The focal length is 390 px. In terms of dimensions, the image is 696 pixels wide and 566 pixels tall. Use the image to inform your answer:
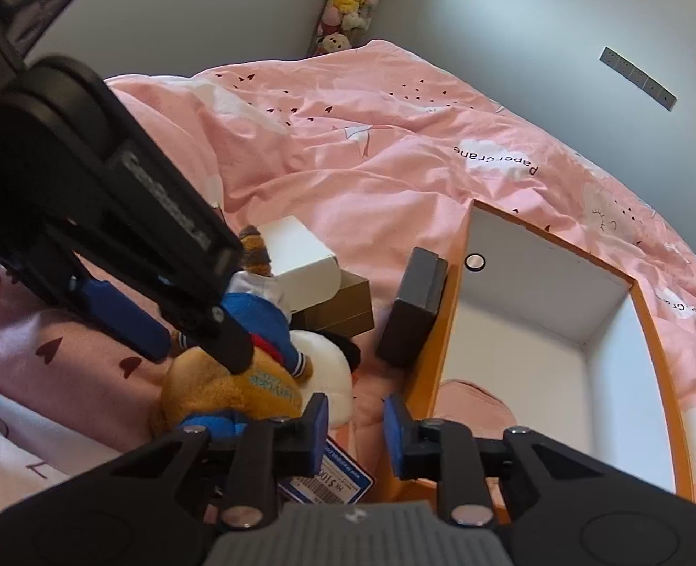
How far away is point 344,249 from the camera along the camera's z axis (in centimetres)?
39.0

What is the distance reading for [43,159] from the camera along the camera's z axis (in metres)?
0.066

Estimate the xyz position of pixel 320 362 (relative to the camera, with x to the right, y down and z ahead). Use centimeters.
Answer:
(-1.6, 4.7, 22.8)

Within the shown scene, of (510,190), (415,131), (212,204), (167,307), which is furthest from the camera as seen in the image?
(415,131)

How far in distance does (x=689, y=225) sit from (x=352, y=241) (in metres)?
2.062

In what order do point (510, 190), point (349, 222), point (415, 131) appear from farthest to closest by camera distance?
1. point (415, 131)
2. point (510, 190)
3. point (349, 222)

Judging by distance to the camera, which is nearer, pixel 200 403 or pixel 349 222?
pixel 200 403

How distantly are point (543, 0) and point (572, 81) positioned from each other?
454 millimetres

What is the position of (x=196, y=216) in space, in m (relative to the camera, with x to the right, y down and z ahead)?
(-0.039, -0.018, 0.096)

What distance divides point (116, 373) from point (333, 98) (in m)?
0.683

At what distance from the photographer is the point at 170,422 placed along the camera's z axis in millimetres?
152

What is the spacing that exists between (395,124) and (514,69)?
4.711 feet

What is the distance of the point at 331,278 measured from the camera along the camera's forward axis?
0.267m

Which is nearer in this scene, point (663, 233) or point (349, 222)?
point (349, 222)

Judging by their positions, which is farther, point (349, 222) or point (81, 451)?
point (349, 222)

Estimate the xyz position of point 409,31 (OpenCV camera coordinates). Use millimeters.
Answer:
(325, -1384, 1812)

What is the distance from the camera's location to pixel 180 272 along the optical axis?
0.099 meters

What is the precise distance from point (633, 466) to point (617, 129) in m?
1.908

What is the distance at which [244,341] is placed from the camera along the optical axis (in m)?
0.156

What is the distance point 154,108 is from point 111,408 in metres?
0.302

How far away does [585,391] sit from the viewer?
1.226ft

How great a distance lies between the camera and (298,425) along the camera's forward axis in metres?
0.099

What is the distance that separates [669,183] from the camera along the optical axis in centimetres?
143.9
